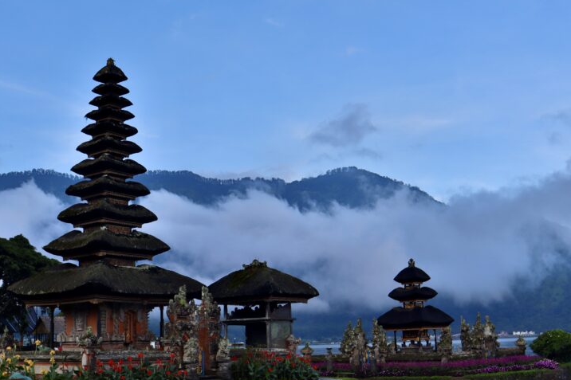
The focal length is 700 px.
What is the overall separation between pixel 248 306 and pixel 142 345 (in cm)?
736

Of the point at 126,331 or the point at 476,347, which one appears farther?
the point at 476,347

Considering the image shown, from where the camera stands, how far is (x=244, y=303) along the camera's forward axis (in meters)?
45.4

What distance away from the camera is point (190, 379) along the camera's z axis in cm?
3116

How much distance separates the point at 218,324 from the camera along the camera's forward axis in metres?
34.3

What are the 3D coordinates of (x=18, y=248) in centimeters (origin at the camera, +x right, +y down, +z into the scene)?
(-2520, 550, 6518)

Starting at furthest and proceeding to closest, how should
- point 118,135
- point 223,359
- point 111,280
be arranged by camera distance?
point 118,135 → point 111,280 → point 223,359

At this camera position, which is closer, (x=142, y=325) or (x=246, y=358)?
(x=246, y=358)

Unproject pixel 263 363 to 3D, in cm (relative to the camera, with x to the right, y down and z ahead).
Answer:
(-107, 845, 3397)

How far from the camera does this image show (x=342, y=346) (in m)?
53.7

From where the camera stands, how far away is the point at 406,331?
5837 centimetres

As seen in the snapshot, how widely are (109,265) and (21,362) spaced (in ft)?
29.1

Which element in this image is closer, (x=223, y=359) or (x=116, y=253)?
(x=223, y=359)

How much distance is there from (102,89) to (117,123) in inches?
102

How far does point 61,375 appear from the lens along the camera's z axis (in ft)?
88.9

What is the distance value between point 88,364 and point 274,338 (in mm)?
17160

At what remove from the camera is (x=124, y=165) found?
4683cm

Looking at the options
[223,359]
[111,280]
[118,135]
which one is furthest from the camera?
[118,135]

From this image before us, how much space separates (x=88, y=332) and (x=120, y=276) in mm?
11593

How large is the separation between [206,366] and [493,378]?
70.8 feet

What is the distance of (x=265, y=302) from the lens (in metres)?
44.0

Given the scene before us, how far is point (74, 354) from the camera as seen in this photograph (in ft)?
106

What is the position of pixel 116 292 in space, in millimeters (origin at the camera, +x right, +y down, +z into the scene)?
(-9605, 5861, 39499)
